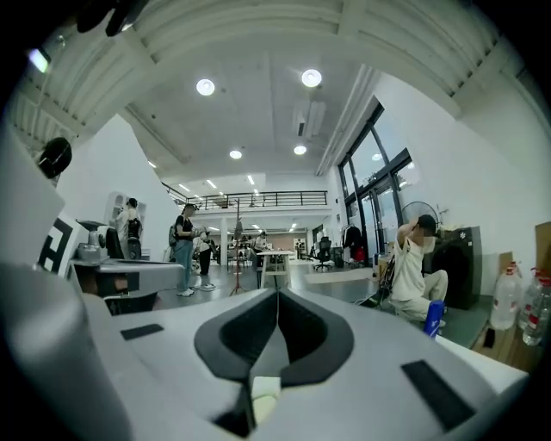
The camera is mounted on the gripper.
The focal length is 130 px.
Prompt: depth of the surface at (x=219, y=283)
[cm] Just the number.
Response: 268.6

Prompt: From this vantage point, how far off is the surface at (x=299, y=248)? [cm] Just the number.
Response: 718.9

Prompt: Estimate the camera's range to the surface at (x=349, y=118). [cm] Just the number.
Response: 315.1

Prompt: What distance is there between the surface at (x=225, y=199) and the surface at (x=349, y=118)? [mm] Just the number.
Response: 6259

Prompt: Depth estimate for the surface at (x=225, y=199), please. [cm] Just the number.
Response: 637.3

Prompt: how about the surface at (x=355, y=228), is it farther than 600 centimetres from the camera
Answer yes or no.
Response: No

